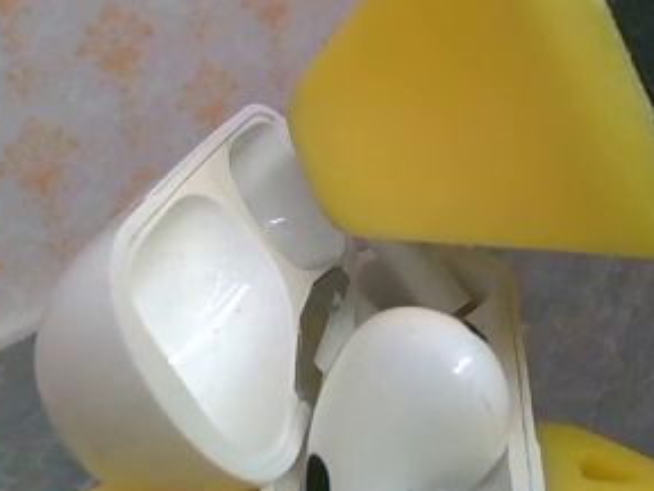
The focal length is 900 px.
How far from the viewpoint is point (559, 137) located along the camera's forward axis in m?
0.066

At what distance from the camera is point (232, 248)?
77 millimetres

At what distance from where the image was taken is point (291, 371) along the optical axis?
0.239ft

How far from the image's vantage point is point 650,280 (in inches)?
23.12

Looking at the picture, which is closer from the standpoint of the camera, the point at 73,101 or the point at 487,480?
the point at 487,480

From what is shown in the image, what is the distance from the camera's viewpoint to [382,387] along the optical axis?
6.5 centimetres

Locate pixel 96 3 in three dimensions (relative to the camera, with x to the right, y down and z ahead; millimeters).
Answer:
(-156, -164, 603)

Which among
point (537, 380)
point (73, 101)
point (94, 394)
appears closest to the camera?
point (94, 394)

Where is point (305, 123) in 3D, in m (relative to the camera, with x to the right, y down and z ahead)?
(-0.002, -0.012, 0.086)

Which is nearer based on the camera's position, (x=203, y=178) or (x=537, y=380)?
(x=203, y=178)

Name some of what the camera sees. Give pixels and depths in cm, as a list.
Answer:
- open case (166, 348): 6.3 cm

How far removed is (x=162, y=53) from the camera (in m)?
0.650

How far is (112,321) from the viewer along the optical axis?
0.058 m

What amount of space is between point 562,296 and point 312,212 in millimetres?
517

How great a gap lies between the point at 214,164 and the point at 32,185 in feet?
1.849

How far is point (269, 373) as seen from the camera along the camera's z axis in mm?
71

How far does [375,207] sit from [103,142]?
583mm

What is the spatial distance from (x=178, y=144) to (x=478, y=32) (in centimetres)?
63.2
